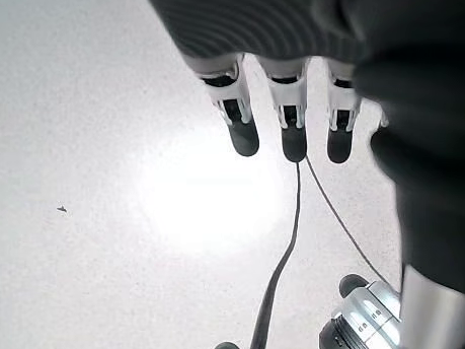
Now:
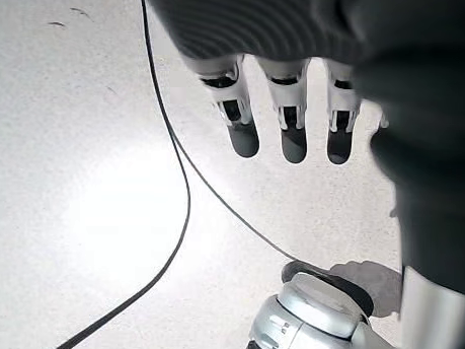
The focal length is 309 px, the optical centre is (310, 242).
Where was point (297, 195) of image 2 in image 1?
[379, 215]
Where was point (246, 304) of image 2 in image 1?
[299, 297]
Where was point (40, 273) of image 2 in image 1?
[141, 207]
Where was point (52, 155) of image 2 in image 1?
[187, 114]
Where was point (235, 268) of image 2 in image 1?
[300, 261]
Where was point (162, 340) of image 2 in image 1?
[216, 301]
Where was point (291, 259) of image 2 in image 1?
[353, 271]
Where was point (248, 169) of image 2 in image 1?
[343, 178]
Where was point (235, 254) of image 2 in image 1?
[305, 248]
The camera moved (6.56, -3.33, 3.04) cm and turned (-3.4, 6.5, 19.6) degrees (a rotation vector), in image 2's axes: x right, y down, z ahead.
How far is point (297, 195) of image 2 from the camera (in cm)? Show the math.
Match in image 1: (379, 215)
Lens distortion: small
Without the rotation = (379, 215) rotated by (3.4, -6.5, -19.6) degrees = (328, 182)
Shift in x = 328 - 297 = 31 px
Pixels from centre = 328 - 310 = 18 px
Depth = (focal length * move right - pixels from centre * move ahead) / shift = (309 * 6.56 - 18 * 3.04) / 31 = (2027.04 - 54.72) / 31 = 1972.32 / 31 = 63.6 cm
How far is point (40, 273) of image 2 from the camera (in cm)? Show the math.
Match in image 1: (141, 207)
Lens distortion: too large to triangulate
Depth by eye: about 60.4 cm
